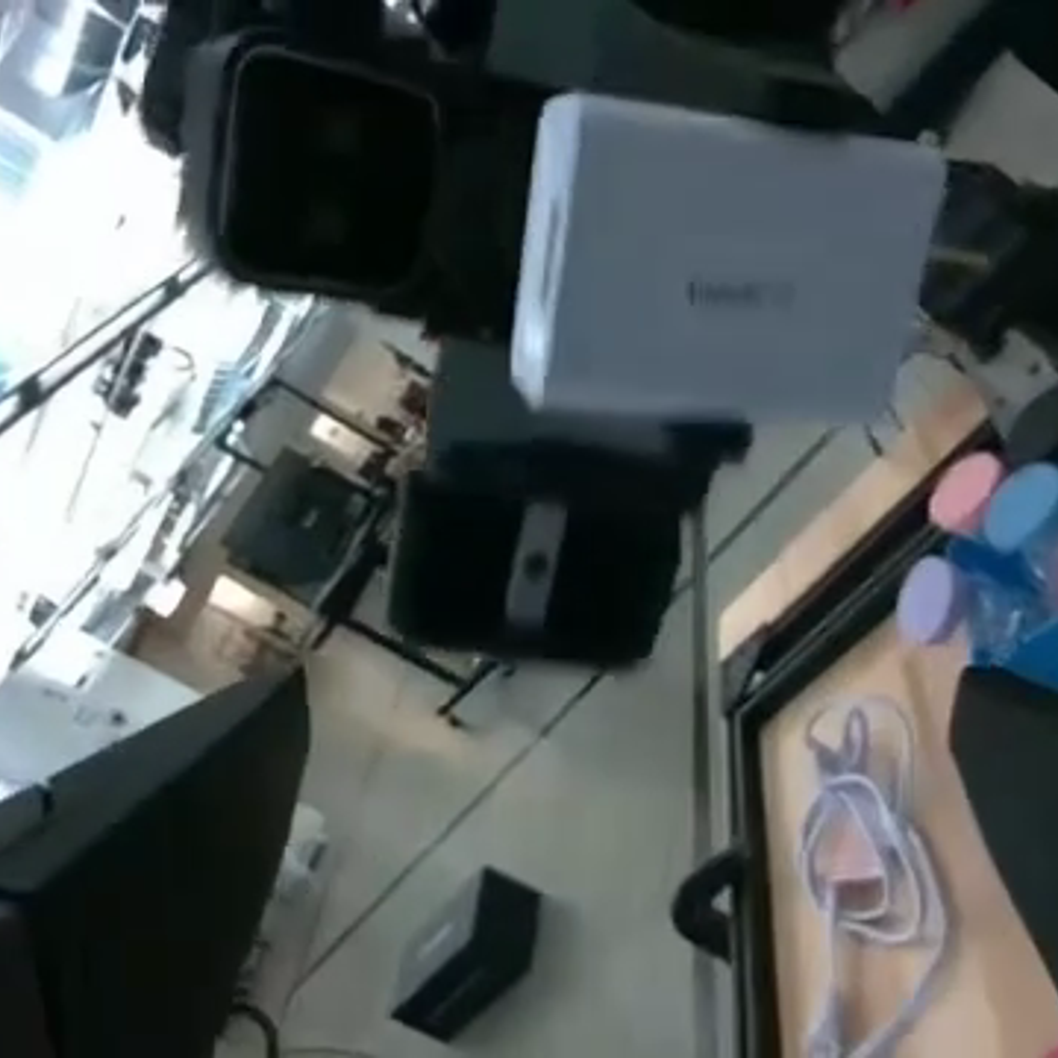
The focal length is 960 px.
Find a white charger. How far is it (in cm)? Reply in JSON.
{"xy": [730, 233], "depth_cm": 11.2}
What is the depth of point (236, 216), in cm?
17.6
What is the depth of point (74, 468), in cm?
470.5
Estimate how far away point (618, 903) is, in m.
2.585
